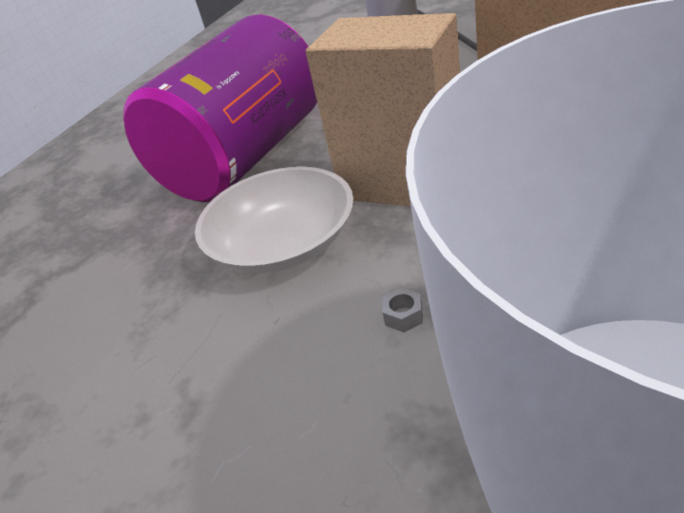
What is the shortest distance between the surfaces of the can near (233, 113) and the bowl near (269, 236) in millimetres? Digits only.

6

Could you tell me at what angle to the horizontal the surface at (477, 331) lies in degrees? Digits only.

89

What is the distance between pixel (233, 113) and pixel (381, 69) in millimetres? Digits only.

95

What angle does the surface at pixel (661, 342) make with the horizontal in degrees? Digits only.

0

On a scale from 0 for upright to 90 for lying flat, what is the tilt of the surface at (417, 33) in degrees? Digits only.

90

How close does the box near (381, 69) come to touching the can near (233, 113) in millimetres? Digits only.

48

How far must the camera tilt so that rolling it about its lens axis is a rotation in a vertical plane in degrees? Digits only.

39

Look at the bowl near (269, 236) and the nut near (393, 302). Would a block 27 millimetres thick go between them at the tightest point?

Yep.

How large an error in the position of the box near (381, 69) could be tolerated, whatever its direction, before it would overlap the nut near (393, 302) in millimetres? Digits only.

67

